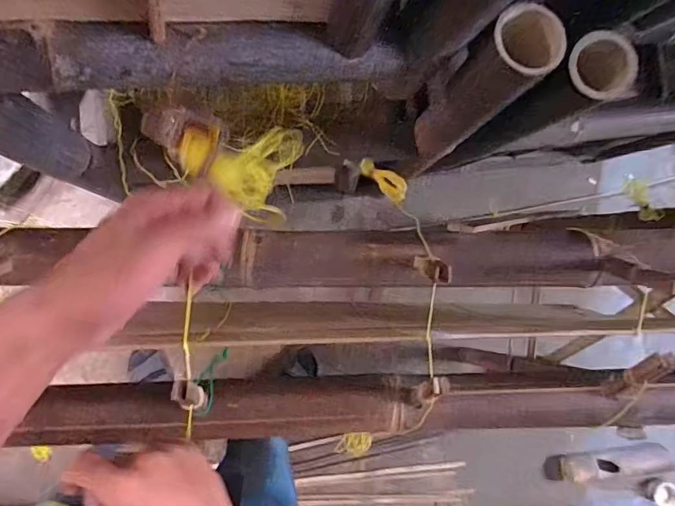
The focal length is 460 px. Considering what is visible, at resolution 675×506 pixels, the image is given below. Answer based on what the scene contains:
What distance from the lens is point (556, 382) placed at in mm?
470

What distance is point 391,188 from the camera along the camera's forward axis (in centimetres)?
53.2

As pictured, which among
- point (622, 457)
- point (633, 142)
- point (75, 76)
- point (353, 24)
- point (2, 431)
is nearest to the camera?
point (2, 431)

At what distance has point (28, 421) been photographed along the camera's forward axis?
1.142 ft

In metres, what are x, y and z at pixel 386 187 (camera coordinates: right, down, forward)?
(0.056, -0.077, 0.536)

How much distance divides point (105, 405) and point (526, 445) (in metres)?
1.34

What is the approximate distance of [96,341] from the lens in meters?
0.24

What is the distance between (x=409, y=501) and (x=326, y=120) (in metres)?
1.03

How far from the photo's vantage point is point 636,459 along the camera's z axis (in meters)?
1.25

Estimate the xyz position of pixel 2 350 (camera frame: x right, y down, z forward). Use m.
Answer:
(-0.155, 0.045, 0.202)

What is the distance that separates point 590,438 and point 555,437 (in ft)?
0.30

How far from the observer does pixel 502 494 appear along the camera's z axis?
1.46 m

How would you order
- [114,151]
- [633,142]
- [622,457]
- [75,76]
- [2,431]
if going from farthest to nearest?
[622,457] > [633,142] > [114,151] > [75,76] > [2,431]

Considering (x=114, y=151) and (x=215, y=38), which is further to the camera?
(x=114, y=151)

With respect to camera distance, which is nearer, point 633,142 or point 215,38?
point 215,38

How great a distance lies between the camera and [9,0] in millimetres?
331

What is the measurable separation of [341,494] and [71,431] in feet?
3.35

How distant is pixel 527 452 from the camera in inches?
55.05

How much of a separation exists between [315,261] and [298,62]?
0.662 ft

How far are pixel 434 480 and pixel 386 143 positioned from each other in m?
0.94

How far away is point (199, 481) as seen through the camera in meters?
0.32

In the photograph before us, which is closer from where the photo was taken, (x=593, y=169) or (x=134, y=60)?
(x=134, y=60)

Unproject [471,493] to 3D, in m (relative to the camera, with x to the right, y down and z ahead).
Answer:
(0.355, 0.645, 1.250)
